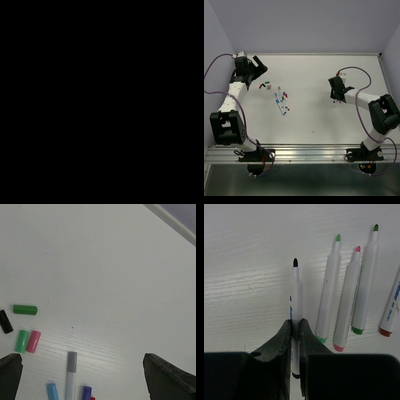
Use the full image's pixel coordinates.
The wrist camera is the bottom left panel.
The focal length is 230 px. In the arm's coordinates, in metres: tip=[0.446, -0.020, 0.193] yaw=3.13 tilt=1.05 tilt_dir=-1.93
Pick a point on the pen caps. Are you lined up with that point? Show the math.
Pen caps: at (24, 309)
Where the gripper would land if it went straight down: (20, 352)
Gap right in the picture ~ 0.002 m
Gap up in the picture ~ 0.057 m
Picture right, in the arm's axes = (cos(yaw), sin(yaw)) = (cos(3.13), sin(3.13)) = (-1.000, 0.012)
Picture up, in the arm's axes = (-sin(yaw), cos(yaw)) = (-0.012, -1.000)
Move = gap right * picture right + gap up * picture up = 0.002 * (-1.000, 0.012) + 0.057 * (-0.012, -1.000) = (-0.003, -0.057) m
New position = tip + move = (0.446, -0.020) + (-0.003, -0.057) = (0.443, -0.077) m
Length of the move = sqrt((-0.003)**2 + (-0.057)**2) = 0.057 m
Lined up (within 0.02 m)? 0.057 >= 0.02, so no
